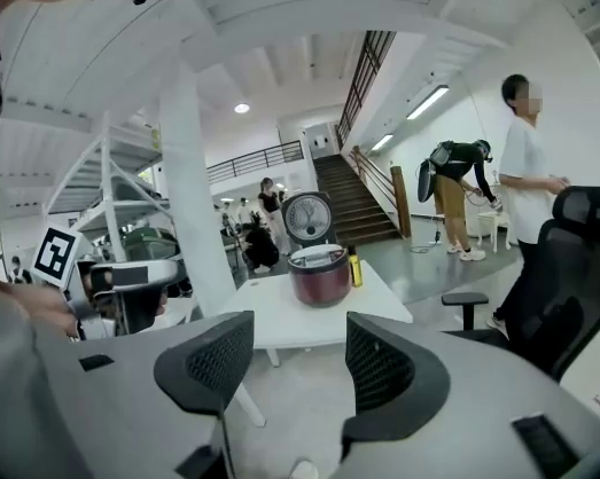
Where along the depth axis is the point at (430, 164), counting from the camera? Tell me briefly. Along the camera's viewing axis, the point at (430, 164) is 1.43 m out.
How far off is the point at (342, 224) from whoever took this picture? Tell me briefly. Along the camera's viewing axis, the point at (342, 224) is 3.50 m out.
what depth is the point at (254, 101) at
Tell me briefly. In this image, the depth of the point at (254, 101) is roughly 5.23 m.
